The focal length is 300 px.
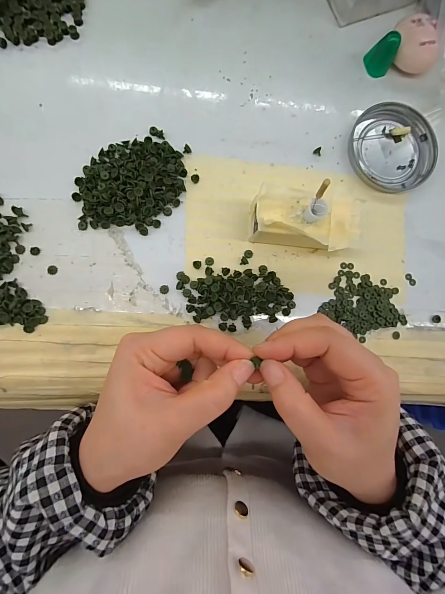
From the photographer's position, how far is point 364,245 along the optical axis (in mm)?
258

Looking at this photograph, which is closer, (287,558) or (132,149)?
(287,558)

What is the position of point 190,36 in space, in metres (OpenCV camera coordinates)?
(-0.029, -0.230, 0.262)

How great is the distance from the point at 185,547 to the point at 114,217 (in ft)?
0.768

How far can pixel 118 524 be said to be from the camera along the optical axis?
6.98 inches

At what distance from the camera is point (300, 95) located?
0.882 ft

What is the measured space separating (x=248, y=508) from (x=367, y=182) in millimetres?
282

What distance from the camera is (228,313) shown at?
238 mm

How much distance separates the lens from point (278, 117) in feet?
0.866

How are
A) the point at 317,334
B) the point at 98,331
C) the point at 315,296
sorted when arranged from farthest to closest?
the point at 315,296 > the point at 98,331 > the point at 317,334

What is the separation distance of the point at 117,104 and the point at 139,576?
13.03 inches

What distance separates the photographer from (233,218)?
25.2 cm

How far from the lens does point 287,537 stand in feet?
0.658

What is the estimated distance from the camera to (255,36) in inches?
10.49

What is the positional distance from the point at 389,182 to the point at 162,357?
251mm

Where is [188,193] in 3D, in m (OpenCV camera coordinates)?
(-0.028, -0.087, 0.249)

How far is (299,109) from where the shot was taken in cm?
26.7

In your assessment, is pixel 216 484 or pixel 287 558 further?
pixel 216 484

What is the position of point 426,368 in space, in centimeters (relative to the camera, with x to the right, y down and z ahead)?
(17.6, 6.2, 25.6)

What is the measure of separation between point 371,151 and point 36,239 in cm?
29.6

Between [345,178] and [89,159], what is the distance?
219 mm

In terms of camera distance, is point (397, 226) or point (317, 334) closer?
point (317, 334)

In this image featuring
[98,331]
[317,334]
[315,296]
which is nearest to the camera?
[317,334]
